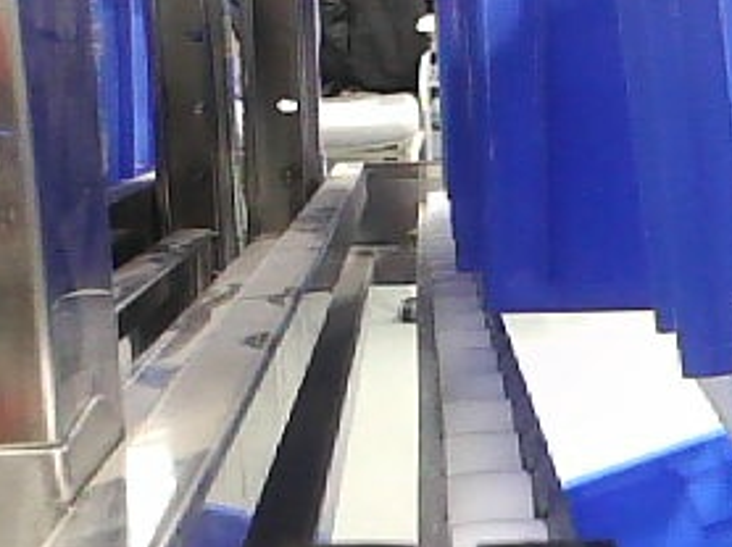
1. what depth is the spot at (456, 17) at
about 52.2 cm
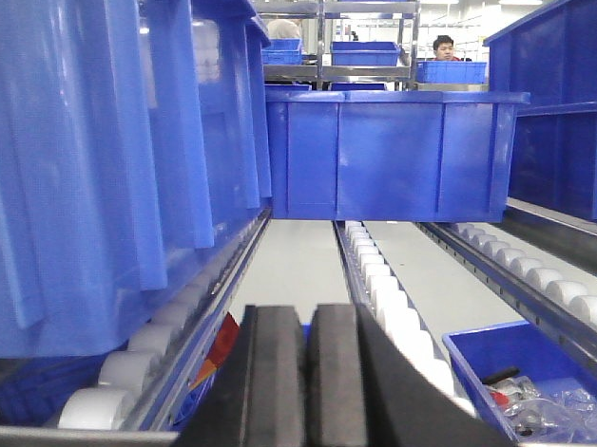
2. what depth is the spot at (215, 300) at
about 39.3 cm
